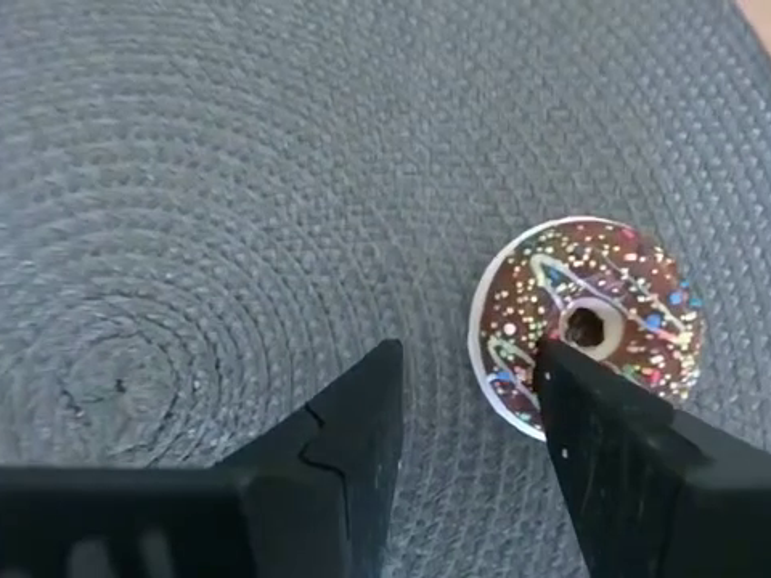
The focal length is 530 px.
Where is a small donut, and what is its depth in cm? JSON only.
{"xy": [582, 286], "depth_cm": 11.0}
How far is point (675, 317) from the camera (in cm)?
11.0
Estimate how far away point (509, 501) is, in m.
0.110
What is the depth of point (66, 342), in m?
0.103
